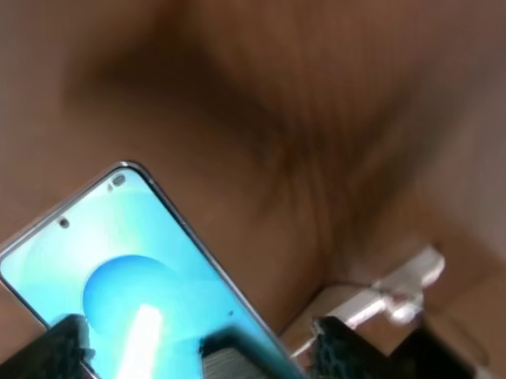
| the small rectangular smartphone lateral side relative to the gripper | left |
| the small rectangular smartphone forward offset from the jaw tips along the approach axis (millimetres) | 46 |
